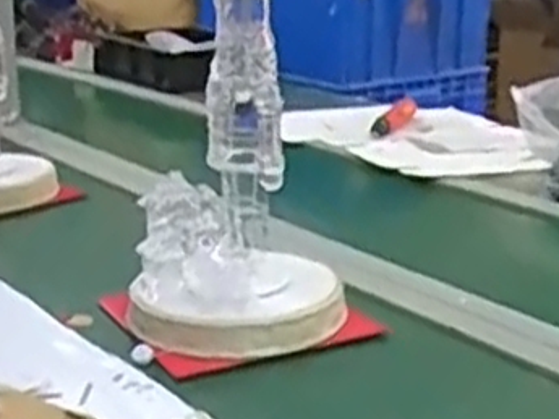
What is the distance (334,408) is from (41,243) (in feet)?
1.908

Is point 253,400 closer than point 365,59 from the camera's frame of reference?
Yes

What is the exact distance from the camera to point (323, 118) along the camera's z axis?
210.2 centimetres

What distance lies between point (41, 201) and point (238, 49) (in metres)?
0.612

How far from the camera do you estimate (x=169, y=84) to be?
2523 mm

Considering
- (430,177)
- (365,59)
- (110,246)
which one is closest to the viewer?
(110,246)

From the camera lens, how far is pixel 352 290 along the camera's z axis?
1101mm

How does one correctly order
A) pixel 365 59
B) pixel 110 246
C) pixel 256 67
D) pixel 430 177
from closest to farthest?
pixel 256 67, pixel 110 246, pixel 430 177, pixel 365 59

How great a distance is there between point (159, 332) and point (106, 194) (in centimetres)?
53.7

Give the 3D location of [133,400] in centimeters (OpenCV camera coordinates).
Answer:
(-12.6, 16.6, 96.8)

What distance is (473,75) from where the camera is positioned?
2.712 meters

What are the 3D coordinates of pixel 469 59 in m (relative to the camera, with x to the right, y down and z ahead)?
(0.465, -0.370, 2.765)

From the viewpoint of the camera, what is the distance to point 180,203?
1.121m

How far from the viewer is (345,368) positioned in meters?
1.074

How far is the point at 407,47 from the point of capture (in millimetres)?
2612

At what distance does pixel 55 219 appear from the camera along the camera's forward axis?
60.22 inches

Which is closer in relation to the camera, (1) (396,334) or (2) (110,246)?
(1) (396,334)

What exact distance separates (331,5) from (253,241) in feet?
4.779

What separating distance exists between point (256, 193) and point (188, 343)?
0.168m

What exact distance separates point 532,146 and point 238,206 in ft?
2.474

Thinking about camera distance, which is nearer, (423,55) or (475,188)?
(475,188)

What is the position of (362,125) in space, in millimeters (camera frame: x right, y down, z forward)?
(147, -150, 2005)

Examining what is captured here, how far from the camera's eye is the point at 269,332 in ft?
3.441
